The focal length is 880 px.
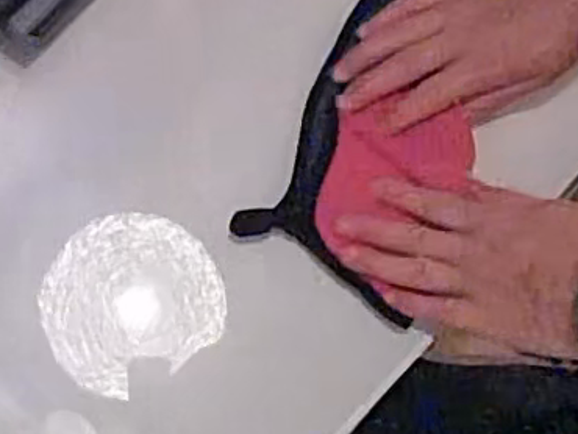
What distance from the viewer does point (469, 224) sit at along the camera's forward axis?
528 millimetres

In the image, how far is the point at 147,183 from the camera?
2.178ft

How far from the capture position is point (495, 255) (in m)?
0.517

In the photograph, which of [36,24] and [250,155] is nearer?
[36,24]

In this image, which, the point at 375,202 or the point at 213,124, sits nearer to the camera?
the point at 375,202

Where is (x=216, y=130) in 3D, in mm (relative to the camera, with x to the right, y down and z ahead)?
(-56, -67, 675)

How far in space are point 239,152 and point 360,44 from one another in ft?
0.505

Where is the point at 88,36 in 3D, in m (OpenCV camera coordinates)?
(-0.145, -0.132, 0.626)

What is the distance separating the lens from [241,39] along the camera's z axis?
66.1 cm

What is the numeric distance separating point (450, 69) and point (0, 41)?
27.4 centimetres

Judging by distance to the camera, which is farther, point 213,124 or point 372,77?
point 213,124

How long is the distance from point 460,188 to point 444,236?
0.100 ft

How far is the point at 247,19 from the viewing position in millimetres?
656

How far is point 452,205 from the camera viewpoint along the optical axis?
534 millimetres

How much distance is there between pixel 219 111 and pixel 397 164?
17.7 centimetres

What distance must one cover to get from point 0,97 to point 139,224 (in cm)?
14.1

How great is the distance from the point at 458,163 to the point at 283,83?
18.0 centimetres

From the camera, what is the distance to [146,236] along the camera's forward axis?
66.7cm

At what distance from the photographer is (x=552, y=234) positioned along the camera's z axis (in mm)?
511

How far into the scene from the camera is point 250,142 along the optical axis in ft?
2.232

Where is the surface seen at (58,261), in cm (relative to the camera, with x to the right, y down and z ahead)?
(-17.0, 3.3, 64.1)
